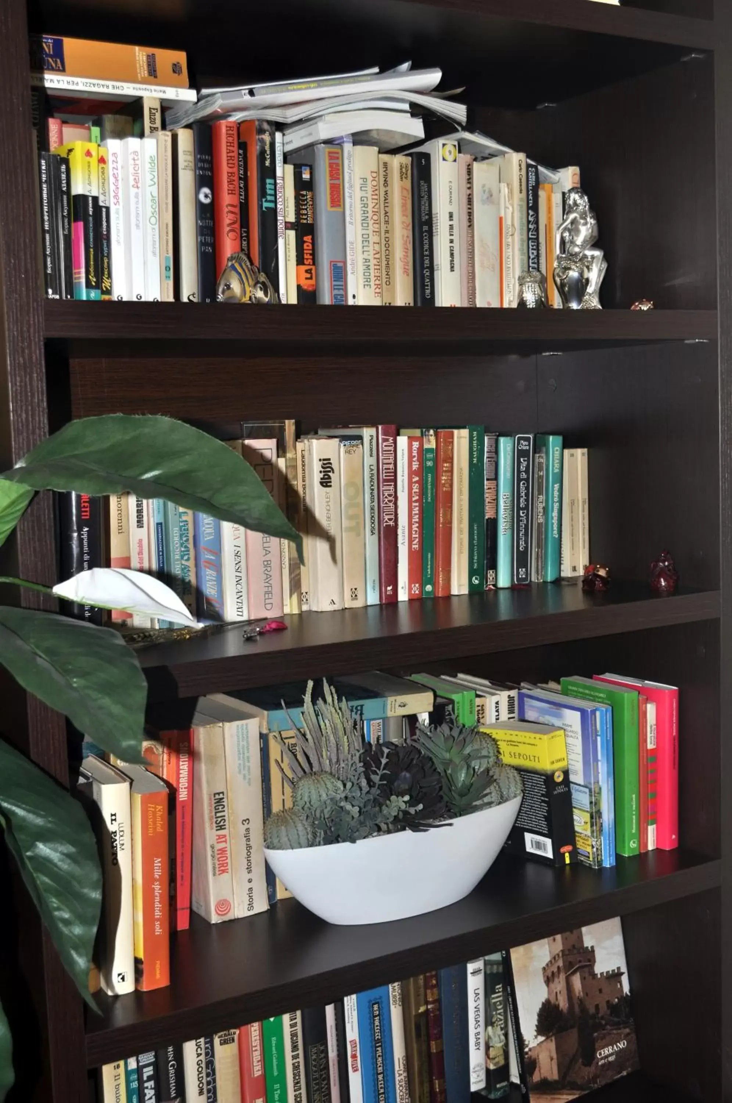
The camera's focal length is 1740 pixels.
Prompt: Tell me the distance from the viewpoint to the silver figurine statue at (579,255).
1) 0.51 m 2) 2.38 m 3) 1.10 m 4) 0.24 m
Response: 2) 2.38 m

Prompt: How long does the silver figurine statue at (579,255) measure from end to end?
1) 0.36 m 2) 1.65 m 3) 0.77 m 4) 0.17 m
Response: 4) 0.17 m

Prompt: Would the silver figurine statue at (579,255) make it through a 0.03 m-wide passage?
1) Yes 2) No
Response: 2) No

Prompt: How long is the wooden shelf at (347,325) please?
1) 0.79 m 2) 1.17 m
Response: 1) 0.79 m

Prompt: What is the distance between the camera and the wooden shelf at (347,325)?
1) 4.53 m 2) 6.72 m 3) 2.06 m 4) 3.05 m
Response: 3) 2.06 m

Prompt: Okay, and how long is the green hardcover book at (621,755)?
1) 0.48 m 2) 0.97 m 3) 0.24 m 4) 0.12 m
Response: 3) 0.24 m

